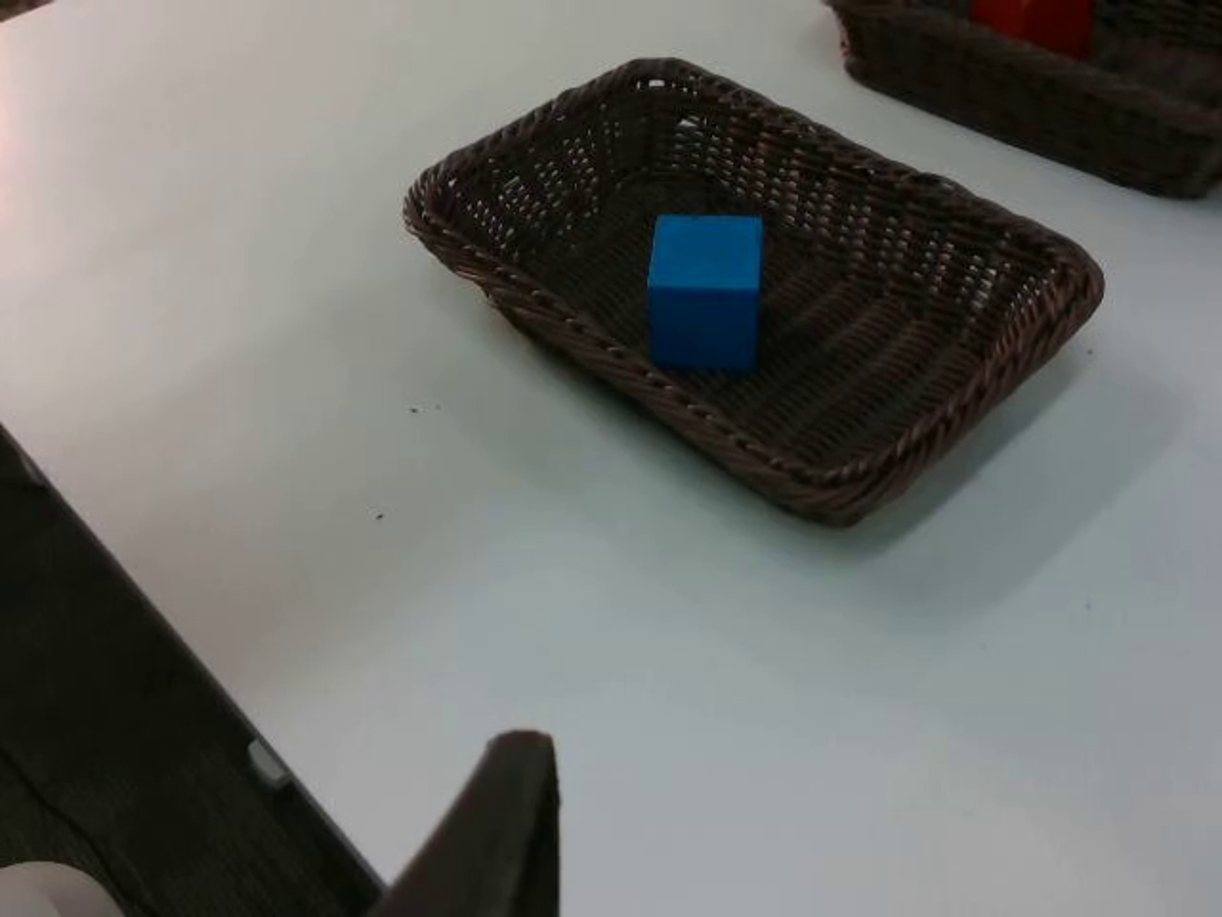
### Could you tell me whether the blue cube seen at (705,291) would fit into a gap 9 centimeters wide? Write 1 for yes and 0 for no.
1

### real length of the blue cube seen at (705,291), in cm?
7.1 centimeters

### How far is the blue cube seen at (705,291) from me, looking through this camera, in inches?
20.2 inches

